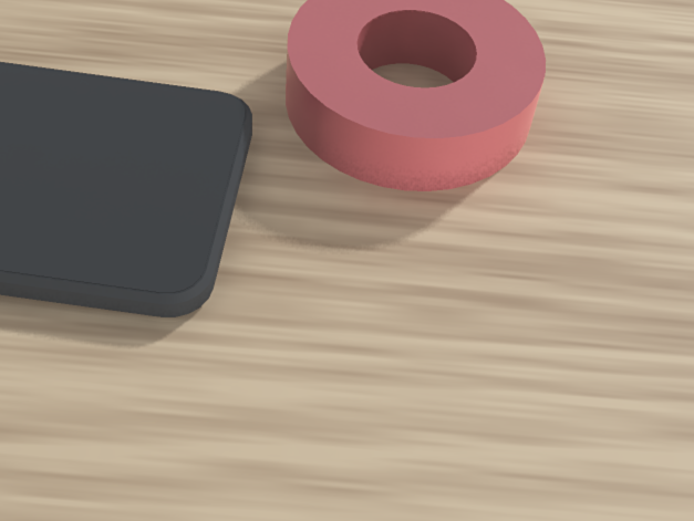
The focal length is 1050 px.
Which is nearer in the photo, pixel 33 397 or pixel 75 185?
pixel 33 397

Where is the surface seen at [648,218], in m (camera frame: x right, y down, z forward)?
(0.078, -0.011, 0.272)

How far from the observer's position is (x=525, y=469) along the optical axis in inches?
8.80

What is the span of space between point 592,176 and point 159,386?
5.04 inches

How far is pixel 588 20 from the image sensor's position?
1.062ft

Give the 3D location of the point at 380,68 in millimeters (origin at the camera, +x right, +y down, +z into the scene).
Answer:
(10, -55, 302)

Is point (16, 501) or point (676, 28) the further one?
point (676, 28)

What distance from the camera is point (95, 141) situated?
264 mm

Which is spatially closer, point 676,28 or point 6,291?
point 6,291

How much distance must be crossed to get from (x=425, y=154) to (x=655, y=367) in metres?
0.07

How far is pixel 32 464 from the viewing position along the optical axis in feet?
0.71

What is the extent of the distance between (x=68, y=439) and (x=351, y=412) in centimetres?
6.0

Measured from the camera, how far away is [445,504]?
217mm

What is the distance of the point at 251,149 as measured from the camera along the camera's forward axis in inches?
10.94

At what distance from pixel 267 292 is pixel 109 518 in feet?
0.21

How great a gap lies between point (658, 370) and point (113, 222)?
0.13 m

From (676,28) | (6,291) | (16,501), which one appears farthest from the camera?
(676,28)

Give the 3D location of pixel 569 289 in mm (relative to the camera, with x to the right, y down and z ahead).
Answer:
(54, 7, 256)

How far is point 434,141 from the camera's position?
25.9cm

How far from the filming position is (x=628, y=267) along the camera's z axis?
0.26m

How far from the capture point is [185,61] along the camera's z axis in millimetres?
298

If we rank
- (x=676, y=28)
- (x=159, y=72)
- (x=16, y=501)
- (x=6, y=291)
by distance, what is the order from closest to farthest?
1. (x=16, y=501)
2. (x=6, y=291)
3. (x=159, y=72)
4. (x=676, y=28)

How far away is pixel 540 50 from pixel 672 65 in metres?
0.05
